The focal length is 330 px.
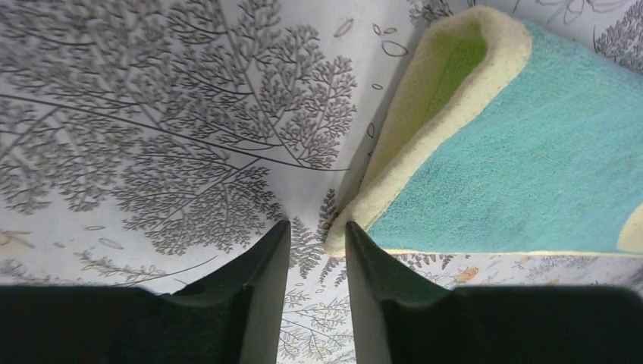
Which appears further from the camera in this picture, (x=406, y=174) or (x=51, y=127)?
(x=406, y=174)

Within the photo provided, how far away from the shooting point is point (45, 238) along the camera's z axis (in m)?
0.116

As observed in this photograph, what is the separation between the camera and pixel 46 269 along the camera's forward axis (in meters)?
0.124

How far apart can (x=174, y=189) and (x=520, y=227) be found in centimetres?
19.7

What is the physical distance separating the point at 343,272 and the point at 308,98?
11.1 cm

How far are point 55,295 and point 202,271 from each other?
0.125 meters

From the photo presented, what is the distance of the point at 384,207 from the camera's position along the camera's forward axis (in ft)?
0.479

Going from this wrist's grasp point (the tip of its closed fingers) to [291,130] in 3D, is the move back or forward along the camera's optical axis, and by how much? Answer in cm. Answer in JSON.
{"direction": "back", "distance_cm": 2.9}

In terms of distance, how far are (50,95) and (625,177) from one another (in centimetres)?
29.2

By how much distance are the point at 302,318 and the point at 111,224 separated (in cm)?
12.8

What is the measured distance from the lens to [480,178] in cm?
16.3

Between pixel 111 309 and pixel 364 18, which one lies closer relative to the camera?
pixel 111 309

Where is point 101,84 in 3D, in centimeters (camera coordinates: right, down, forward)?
(-6.3, -2.9, 9.2)

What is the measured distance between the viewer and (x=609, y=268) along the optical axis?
346 millimetres

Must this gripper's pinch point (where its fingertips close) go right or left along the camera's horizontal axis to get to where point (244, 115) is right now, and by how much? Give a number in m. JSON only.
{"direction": "left", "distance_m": 0.024}

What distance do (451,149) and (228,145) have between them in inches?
3.73

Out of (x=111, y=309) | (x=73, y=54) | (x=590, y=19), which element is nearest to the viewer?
(x=111, y=309)

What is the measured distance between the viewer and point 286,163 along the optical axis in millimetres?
129

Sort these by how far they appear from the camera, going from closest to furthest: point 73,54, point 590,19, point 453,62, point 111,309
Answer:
point 111,309 → point 73,54 → point 453,62 → point 590,19

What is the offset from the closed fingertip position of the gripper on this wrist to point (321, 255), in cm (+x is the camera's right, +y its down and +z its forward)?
(0.2, 1.7, 2.3)

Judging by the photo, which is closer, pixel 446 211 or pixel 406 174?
pixel 406 174

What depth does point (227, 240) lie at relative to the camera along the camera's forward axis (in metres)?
0.144

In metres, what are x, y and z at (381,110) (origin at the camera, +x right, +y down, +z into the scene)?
(0.023, -0.029, 0.128)

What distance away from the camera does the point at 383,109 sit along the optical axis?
12.8 cm

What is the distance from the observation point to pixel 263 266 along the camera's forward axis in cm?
9.1

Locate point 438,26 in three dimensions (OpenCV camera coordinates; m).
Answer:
(0.038, -0.053, 0.107)

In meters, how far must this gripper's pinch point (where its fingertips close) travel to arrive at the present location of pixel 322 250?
0.026
